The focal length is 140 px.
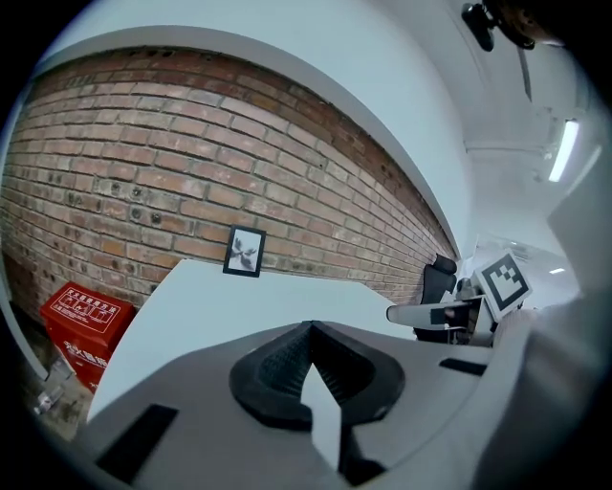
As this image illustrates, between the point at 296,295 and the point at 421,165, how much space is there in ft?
2.863

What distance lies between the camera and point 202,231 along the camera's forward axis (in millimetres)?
379

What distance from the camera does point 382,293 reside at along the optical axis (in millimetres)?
912

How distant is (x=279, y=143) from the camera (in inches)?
16.29

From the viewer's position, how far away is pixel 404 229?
33.90 inches

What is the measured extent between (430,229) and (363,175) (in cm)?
102.5

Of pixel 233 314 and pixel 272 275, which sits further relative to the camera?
pixel 272 275

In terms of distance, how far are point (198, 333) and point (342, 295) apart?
46.3 centimetres

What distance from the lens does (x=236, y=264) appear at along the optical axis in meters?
0.400

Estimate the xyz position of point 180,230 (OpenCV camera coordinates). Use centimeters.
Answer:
(-38.0, -5.0, 34.6)

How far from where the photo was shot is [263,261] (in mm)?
490

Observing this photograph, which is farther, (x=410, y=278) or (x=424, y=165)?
(x=410, y=278)

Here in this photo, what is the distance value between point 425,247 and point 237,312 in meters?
1.489

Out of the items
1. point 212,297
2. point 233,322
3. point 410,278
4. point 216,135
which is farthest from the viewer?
point 410,278

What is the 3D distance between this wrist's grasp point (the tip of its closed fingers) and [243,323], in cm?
19.6

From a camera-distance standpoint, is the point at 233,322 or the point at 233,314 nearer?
the point at 233,322

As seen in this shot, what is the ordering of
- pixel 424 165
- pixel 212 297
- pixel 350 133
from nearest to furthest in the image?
1. pixel 212 297
2. pixel 350 133
3. pixel 424 165

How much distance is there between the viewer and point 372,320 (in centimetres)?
39.4

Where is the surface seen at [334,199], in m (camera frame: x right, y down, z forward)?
(0.107, -0.192, 0.559)

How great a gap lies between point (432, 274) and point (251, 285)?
1.641 meters

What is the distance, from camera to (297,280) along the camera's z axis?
0.520m

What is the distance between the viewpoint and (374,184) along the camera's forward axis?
64.1 centimetres

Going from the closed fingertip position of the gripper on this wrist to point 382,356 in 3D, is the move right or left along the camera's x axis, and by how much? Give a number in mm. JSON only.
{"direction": "right", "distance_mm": 27}

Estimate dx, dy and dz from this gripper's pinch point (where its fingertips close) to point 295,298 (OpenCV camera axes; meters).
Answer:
(-0.041, 0.092, 0.285)

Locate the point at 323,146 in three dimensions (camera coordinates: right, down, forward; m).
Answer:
(0.061, -0.382, 0.482)

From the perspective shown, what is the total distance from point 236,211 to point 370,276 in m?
0.753

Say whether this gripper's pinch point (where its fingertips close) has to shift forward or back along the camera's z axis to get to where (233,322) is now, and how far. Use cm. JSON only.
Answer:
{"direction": "forward", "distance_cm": 11.6}
